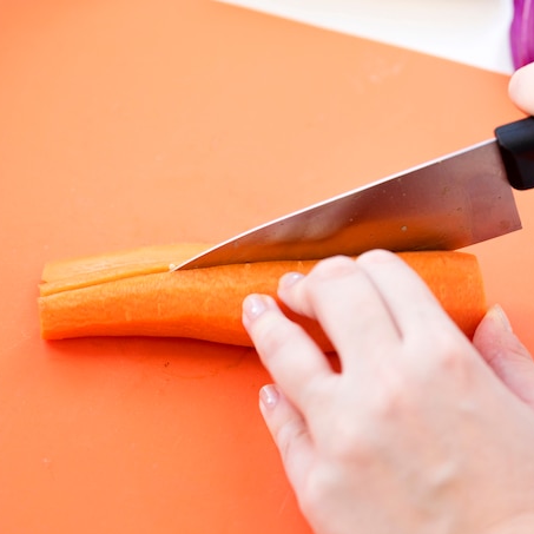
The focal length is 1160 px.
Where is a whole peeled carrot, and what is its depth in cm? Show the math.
Location: (209, 295)
Opposite edges: (39, 298), (481, 284)
Size in pixels = sqrt((481 - 39)**2 + (298 - 284)**2) = 442 px
Actual size ~ 16.7 cm
Distance = focal length * actual size / size in pixels = 1160 * 16.7 / 442 = 43.8 cm
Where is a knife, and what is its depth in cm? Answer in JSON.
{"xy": [416, 202], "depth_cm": 41.9}
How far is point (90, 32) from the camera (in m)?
0.511
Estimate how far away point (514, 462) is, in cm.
35.5
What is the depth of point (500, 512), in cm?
35.0
